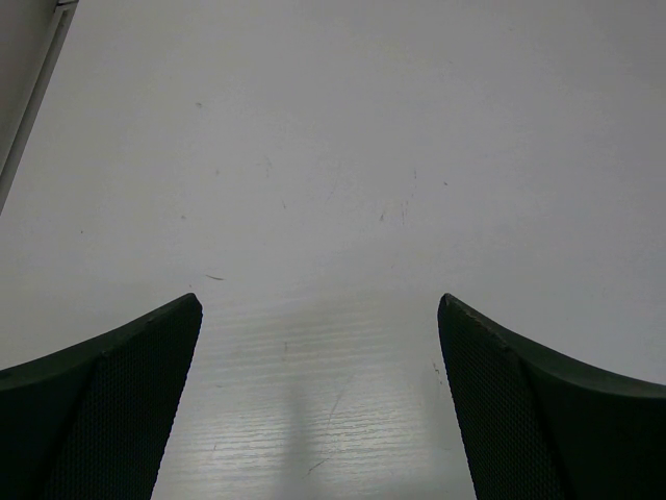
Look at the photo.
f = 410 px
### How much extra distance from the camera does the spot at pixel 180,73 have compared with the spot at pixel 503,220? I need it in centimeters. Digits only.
11.6

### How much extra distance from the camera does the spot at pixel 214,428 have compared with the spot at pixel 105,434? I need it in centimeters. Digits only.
12.7

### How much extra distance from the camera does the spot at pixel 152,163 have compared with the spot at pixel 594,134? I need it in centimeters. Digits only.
4.3

